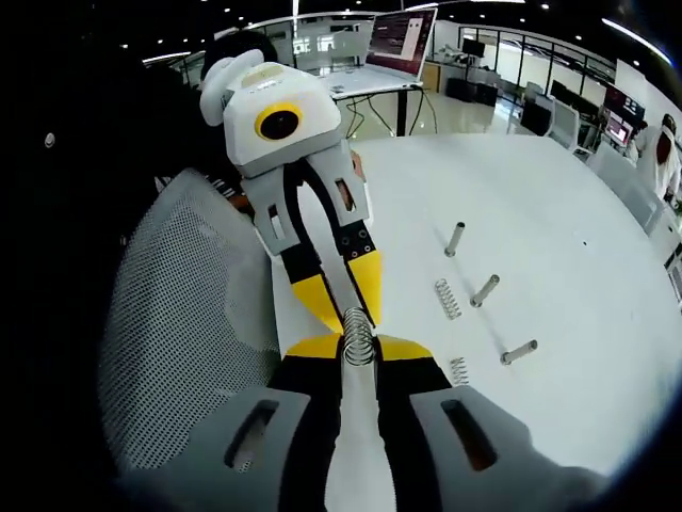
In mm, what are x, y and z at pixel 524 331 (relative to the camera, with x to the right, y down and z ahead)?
(236, 116, 219)

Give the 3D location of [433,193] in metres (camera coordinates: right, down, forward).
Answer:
(0.165, -0.101, 0.417)

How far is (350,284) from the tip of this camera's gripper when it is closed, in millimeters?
166

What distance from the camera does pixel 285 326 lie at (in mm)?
253

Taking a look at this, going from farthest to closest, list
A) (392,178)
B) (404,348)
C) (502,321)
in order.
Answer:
1. (392,178)
2. (502,321)
3. (404,348)

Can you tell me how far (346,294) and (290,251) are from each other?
15.7cm

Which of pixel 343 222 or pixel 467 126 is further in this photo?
pixel 467 126

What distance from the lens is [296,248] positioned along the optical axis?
140 millimetres

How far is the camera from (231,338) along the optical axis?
0.203 metres

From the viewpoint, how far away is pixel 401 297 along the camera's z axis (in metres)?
0.274

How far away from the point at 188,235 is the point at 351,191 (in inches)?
7.14

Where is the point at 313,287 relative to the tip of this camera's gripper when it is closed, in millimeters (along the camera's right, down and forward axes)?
(-26, -35, 13)

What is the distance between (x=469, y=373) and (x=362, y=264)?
0.192 meters

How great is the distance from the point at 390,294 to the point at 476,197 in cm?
29.5

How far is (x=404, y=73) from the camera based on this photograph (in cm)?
49.9

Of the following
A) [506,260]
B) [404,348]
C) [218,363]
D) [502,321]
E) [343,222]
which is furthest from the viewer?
[506,260]

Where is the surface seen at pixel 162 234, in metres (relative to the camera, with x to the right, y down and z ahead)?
(-0.184, -0.011, 0.165)

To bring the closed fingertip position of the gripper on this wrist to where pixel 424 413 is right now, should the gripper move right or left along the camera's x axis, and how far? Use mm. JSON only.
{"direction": "right", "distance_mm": 18}

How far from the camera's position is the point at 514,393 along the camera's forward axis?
16.7 centimetres

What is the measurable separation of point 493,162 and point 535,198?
15.7cm

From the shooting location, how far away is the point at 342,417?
179 mm

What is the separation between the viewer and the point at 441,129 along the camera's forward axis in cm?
201.6

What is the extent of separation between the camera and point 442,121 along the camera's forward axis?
7.353ft

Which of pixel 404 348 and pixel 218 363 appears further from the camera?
pixel 218 363

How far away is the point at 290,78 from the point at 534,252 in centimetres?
43.5

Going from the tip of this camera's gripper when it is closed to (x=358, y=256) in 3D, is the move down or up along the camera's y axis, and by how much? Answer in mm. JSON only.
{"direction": "up", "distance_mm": 54}

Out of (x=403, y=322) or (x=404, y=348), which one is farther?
(x=403, y=322)
